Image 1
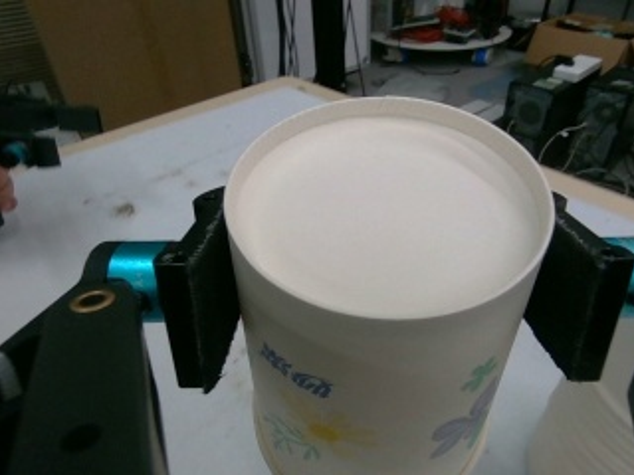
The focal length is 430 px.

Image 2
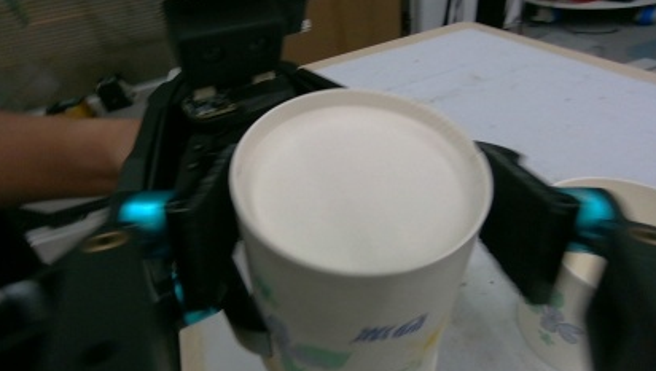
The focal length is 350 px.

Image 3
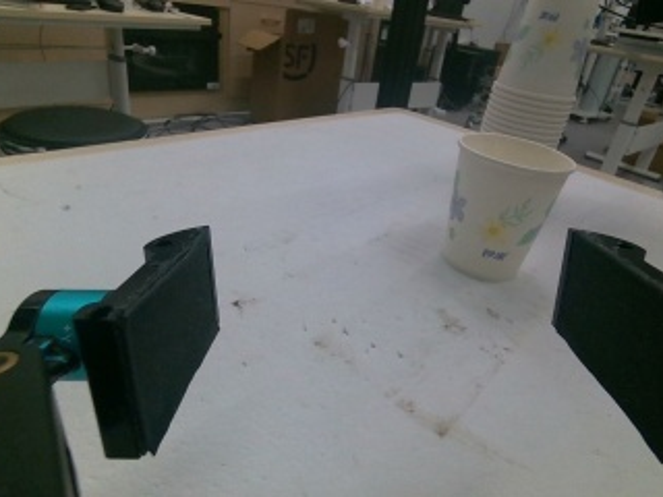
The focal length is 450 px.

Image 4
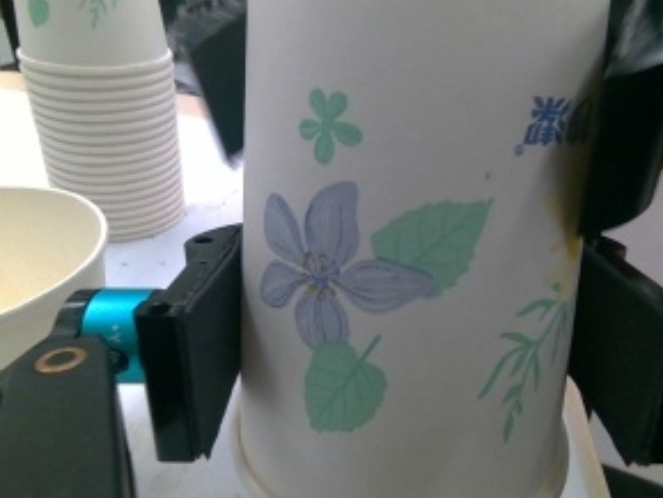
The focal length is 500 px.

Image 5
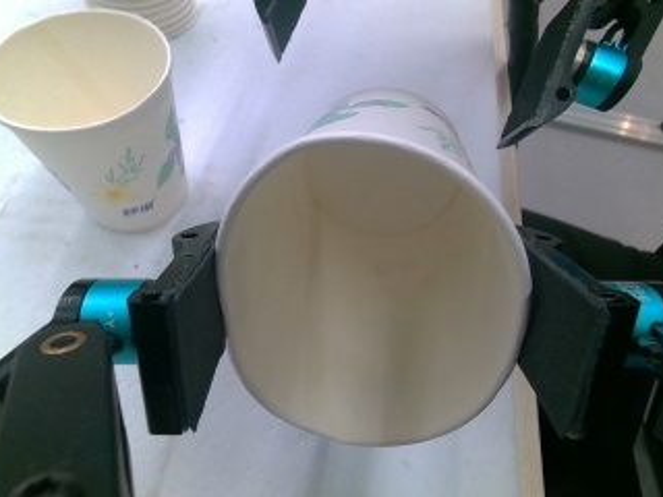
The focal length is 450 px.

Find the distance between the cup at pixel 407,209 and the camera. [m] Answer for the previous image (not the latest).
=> 0.062
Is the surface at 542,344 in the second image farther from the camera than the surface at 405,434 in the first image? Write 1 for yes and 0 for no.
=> 1
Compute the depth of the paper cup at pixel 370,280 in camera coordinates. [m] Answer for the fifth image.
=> 0.141
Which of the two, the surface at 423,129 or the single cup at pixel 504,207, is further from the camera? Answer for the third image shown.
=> surface at 423,129
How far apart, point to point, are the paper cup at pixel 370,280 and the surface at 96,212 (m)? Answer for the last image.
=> 0.144
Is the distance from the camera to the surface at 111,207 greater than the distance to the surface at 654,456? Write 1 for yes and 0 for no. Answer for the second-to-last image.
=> 1
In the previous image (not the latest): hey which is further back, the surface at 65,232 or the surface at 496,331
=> surface at 65,232
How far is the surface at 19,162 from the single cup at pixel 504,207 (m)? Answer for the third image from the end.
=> 0.362
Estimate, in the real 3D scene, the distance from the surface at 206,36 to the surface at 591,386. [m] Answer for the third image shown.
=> 2.894
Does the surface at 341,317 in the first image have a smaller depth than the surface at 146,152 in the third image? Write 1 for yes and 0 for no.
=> 1
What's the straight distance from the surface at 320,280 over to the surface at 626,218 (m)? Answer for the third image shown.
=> 0.346
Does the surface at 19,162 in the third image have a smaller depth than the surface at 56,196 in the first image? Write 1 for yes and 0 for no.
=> 1
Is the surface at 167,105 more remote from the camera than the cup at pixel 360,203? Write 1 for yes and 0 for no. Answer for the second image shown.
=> 1
